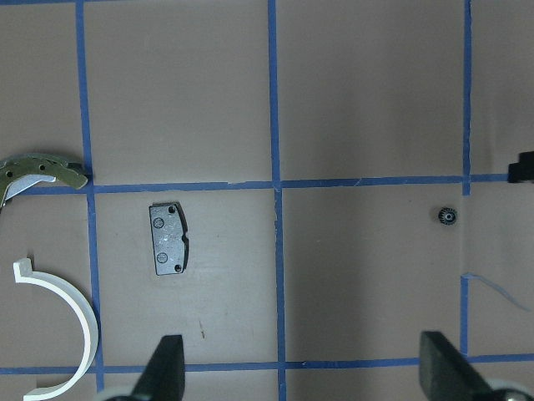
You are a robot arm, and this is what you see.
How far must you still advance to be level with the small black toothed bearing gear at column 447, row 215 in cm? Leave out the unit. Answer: 34
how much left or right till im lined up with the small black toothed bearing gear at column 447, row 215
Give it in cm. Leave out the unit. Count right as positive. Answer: 21
